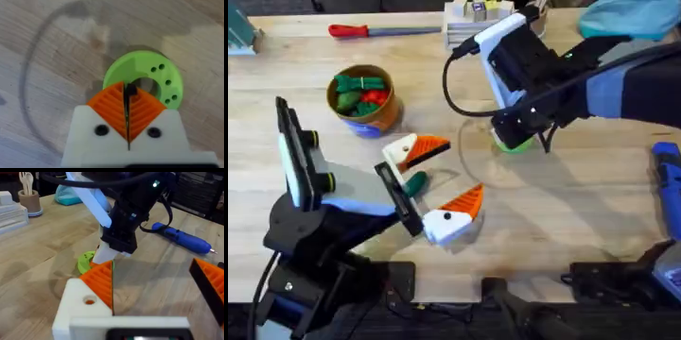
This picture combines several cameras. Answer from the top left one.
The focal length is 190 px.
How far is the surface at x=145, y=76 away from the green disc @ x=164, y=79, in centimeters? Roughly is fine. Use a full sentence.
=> The distance separating the surface at x=145, y=76 and the green disc @ x=164, y=79 is roughly 2 centimeters.
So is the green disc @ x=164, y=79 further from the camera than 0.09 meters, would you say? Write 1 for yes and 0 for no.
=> 1
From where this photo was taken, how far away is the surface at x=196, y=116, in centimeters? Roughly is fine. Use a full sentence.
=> From the lens, the surface at x=196, y=116 is about 23 centimeters away.
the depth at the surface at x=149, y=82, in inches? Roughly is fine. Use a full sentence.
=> From where the picture was taken, the surface at x=149, y=82 is about 8 inches away.
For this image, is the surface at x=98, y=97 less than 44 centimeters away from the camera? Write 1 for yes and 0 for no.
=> 1
